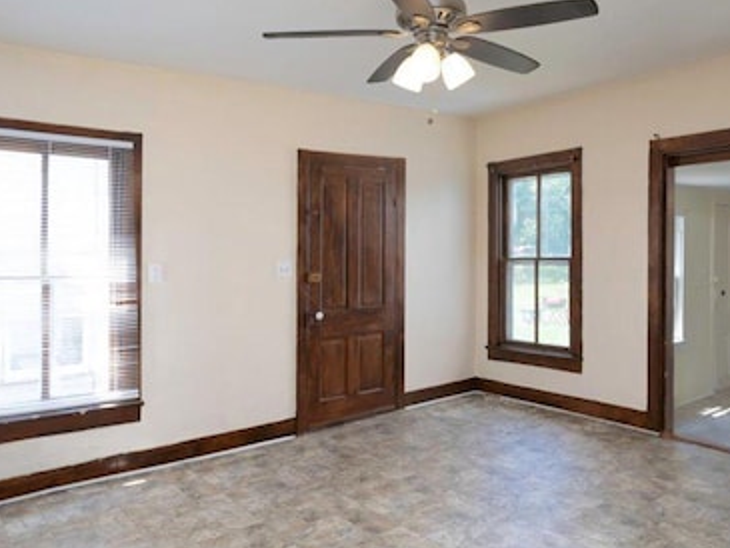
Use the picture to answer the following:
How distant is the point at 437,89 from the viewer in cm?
474

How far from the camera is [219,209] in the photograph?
14.7 feet

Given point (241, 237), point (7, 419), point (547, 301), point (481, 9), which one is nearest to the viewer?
point (481, 9)

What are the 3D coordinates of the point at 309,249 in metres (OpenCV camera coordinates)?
(-0.43, -0.21, 4.91)

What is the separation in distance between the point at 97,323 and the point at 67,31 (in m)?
1.76

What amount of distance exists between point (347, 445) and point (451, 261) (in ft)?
6.74

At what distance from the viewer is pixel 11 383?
3823 millimetres

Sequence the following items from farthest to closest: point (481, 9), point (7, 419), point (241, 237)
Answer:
point (241, 237) > point (7, 419) > point (481, 9)

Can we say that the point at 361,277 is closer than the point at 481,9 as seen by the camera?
No

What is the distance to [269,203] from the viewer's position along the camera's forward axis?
4706mm

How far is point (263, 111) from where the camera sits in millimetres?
4651

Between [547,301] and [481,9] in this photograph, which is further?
[547,301]

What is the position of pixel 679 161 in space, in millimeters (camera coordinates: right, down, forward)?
(2321, -836, 4375)

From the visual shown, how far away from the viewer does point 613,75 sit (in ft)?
14.2

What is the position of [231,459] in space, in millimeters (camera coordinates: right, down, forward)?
(-908, 1265, 4411)

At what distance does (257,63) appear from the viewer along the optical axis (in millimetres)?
4086

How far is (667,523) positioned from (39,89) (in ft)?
14.1

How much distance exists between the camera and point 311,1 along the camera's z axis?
9.97 ft

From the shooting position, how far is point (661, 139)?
4.37 meters

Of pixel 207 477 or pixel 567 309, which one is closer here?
pixel 207 477

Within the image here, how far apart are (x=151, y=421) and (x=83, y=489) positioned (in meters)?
0.54

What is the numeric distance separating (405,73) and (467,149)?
333 cm

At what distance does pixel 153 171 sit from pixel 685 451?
408cm
